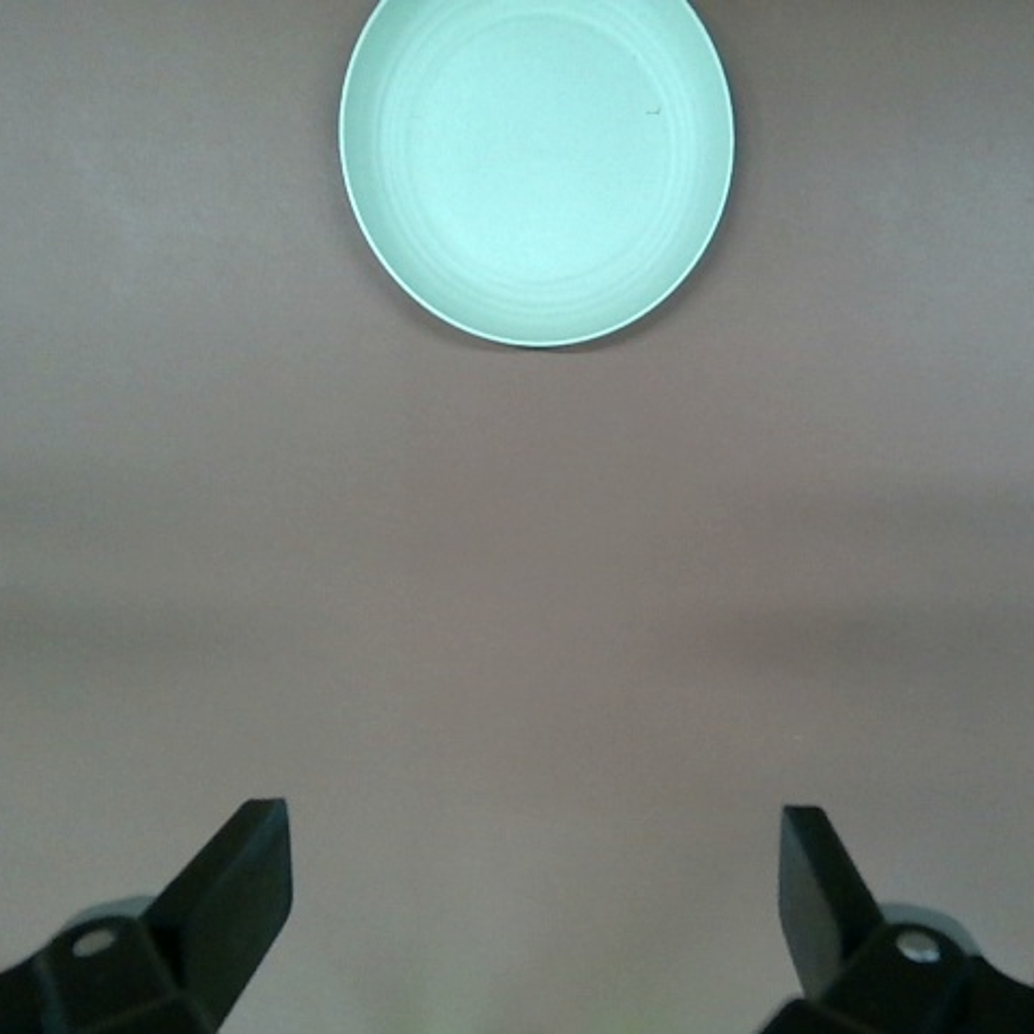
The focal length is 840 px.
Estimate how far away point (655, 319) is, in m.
0.523
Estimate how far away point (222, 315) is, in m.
0.518
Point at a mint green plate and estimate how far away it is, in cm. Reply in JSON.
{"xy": [537, 149], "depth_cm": 49.7}
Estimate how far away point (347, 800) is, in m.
0.600
